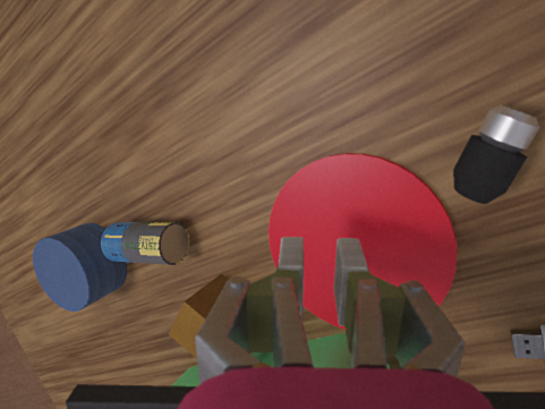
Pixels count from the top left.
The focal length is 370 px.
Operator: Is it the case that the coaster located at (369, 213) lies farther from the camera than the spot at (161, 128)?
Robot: No
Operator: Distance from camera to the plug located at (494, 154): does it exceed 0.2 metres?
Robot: No
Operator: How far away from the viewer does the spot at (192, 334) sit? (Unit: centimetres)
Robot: 21.6 centimetres
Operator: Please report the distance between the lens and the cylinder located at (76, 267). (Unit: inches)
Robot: 10.1 inches
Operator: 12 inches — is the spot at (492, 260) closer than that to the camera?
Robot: Yes
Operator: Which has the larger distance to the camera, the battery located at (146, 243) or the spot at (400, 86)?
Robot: The battery located at (146, 243)
